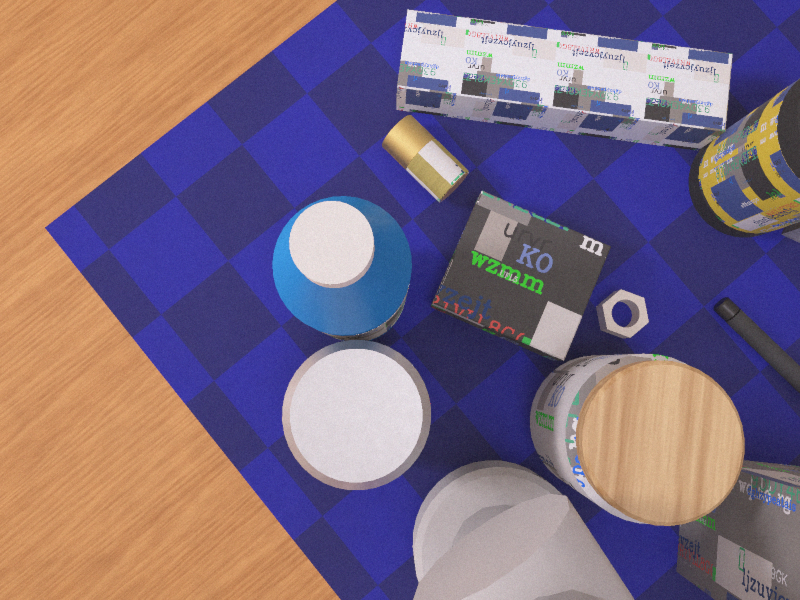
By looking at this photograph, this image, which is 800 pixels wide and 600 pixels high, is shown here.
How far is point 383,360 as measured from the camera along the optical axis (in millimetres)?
309

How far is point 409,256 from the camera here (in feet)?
0.997

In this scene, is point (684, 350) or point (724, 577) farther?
point (684, 350)

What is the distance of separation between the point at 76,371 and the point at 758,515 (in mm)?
1076

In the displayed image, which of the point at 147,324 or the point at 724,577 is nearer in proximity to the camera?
the point at 724,577

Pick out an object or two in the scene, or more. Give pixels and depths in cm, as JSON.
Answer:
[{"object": "bottle", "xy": [340, 261], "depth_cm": 24.9}, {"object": "battery", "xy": [424, 158], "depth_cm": 41.6}]

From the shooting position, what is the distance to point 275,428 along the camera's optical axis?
1.396 feet

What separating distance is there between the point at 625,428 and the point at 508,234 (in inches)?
5.44

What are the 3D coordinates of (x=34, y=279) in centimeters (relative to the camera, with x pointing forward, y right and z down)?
(116.4, -60.7, -3.4)

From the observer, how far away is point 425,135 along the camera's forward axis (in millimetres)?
419

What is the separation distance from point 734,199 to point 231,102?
0.307 metres

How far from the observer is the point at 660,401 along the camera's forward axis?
0.319m

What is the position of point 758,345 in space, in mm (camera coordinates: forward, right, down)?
(424, 217, 28)

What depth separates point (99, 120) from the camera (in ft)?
3.904

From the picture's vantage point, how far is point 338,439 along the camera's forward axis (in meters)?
0.305

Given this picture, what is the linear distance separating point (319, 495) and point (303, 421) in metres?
0.134

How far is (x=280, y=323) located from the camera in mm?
431

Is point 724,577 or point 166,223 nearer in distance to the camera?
point 724,577
